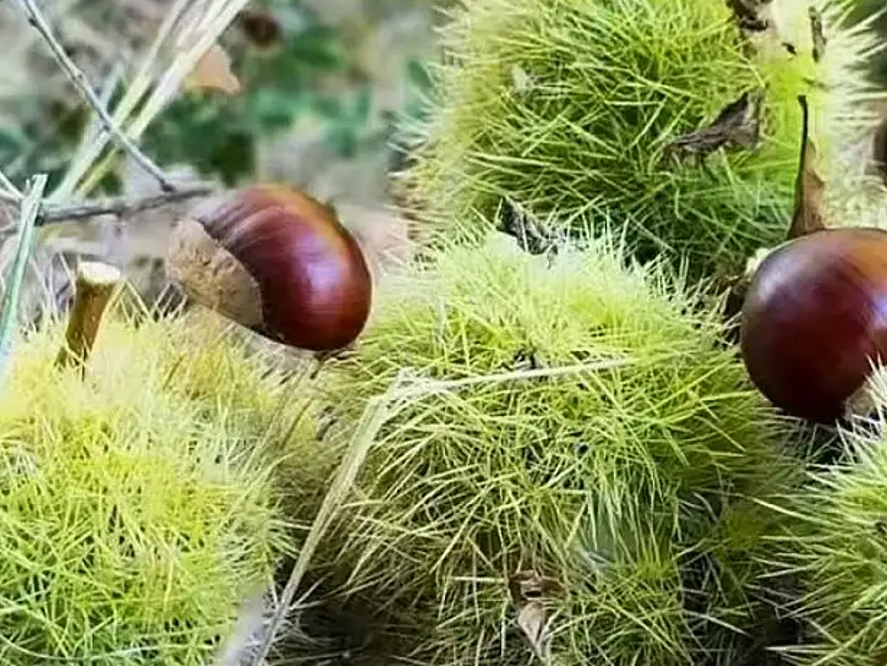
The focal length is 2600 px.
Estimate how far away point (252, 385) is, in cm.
37.8
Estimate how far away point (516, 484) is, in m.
0.353
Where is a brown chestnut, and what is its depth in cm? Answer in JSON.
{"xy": [835, 315], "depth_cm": 35.0}
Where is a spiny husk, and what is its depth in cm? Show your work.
Position in the image: (643, 74)
Edges: (435, 81), (864, 68)
Span in the image = sqrt((864 - 435)**2 + (81 - 68)**2) = 429 px
True span ~ 6.7 cm
Distance = focal length * true span / span in the image = 2600 * 6.7 / 429 = 40.6 cm
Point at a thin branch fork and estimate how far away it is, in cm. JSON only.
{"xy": [32, 6], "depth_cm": 40.3}
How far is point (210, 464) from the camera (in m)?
0.352
